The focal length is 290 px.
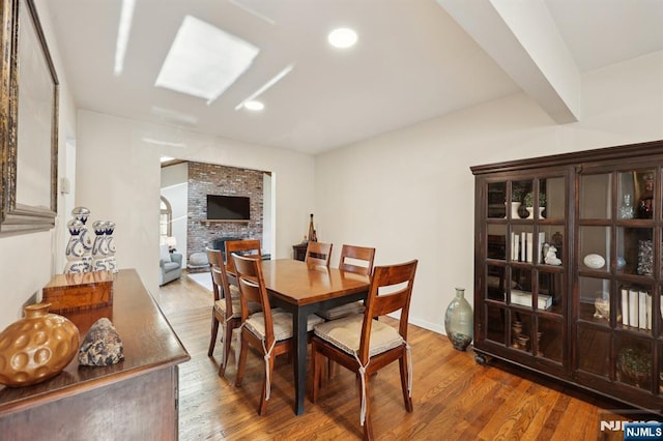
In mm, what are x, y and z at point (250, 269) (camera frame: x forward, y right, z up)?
(1783, -503, -304)

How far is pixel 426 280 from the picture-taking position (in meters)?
3.21

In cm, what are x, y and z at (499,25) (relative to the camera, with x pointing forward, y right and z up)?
(126, 74, 85)

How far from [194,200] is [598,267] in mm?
8053

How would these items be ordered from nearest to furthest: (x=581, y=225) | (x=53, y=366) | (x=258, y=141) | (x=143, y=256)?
1. (x=53, y=366)
2. (x=581, y=225)
3. (x=143, y=256)
4. (x=258, y=141)

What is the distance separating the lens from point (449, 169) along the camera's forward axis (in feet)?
9.98

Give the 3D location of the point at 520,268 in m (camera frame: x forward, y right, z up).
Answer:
(2.25, 1.47, -0.38)

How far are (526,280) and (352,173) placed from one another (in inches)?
101

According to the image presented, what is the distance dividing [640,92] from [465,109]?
4.05ft

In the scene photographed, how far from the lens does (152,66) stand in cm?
211

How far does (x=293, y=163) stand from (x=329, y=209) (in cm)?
96

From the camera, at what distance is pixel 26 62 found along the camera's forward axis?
0.99 meters

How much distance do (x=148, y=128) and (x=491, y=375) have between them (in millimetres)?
4189

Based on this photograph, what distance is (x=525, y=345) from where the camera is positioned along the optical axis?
222cm

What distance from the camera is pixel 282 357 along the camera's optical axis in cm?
252

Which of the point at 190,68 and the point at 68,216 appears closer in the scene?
the point at 190,68

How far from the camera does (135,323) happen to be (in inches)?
40.5

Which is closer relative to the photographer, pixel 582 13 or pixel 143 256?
pixel 582 13

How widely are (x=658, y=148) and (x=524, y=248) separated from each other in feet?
3.09

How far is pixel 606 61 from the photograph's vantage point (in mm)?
2033

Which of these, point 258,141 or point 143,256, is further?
point 258,141

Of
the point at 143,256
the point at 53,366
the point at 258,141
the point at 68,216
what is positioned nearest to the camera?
the point at 53,366

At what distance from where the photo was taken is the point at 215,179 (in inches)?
318
